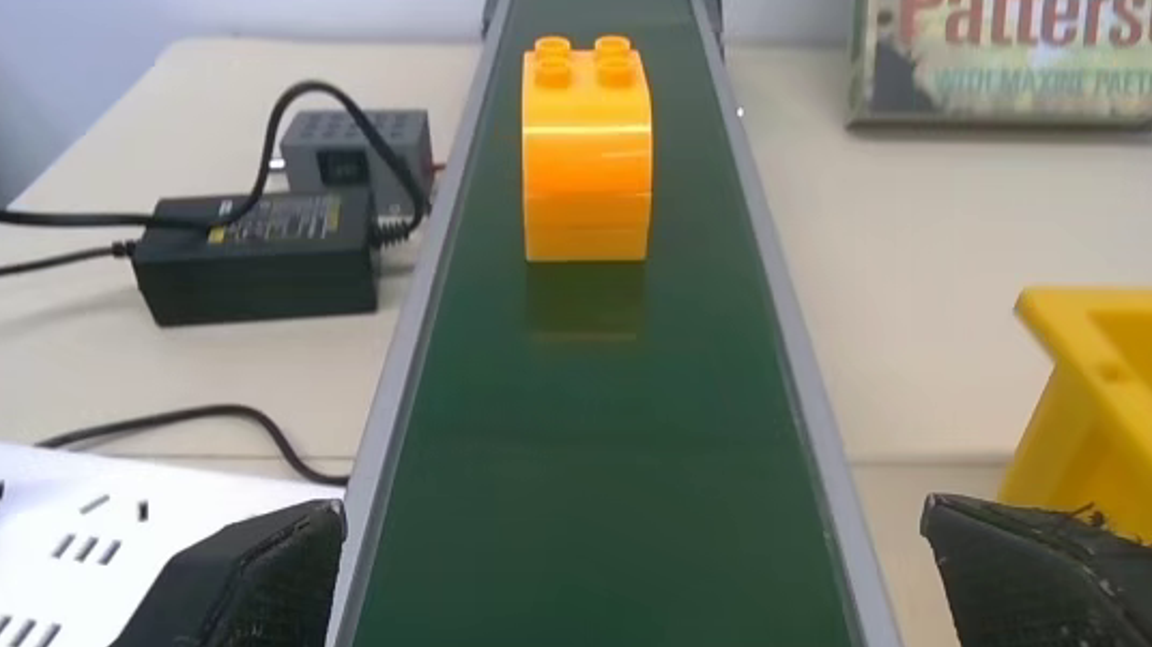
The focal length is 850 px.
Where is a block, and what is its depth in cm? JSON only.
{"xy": [585, 151], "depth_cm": 19.7}
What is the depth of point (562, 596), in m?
0.134
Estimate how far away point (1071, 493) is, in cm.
18.2
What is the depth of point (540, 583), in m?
0.135
